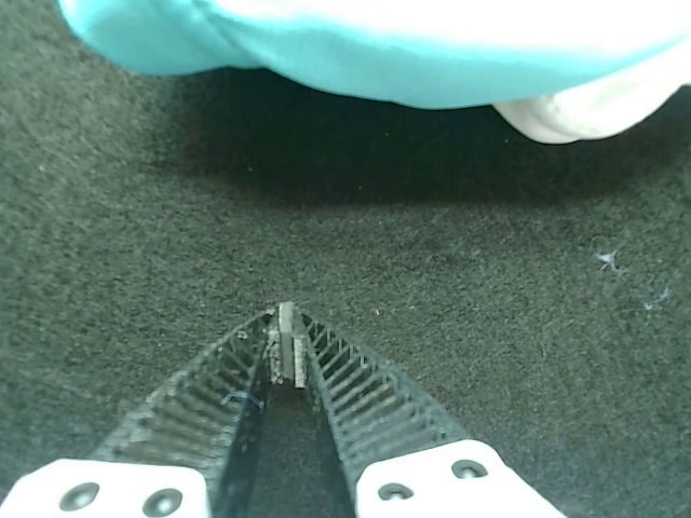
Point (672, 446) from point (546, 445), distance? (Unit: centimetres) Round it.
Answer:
4 centimetres
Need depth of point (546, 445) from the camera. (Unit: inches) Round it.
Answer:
6 inches
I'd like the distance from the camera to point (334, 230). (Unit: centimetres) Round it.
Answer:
14 centimetres
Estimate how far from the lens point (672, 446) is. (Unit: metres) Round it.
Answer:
0.15 metres
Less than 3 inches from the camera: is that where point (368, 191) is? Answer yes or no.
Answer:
no
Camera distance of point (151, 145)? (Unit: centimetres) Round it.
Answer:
14 centimetres
